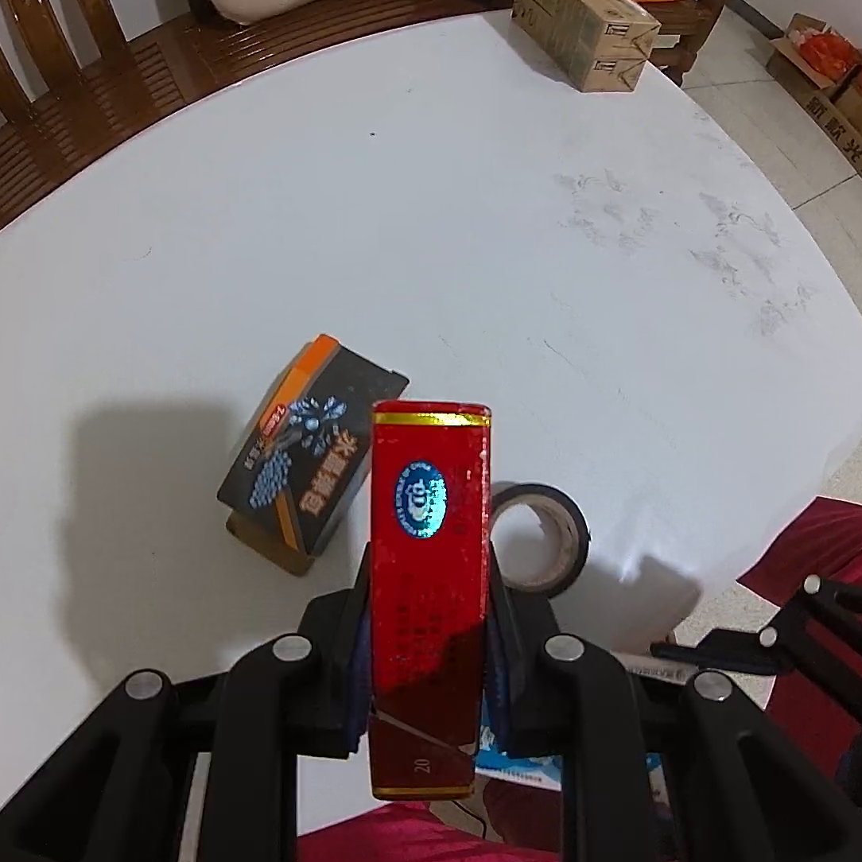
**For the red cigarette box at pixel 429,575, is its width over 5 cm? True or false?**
false

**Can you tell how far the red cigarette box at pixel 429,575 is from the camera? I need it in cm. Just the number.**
8.9

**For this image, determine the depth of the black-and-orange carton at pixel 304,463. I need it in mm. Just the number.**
201

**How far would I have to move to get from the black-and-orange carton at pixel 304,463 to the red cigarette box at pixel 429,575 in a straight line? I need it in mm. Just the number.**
124

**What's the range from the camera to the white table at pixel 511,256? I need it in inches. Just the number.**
10.1

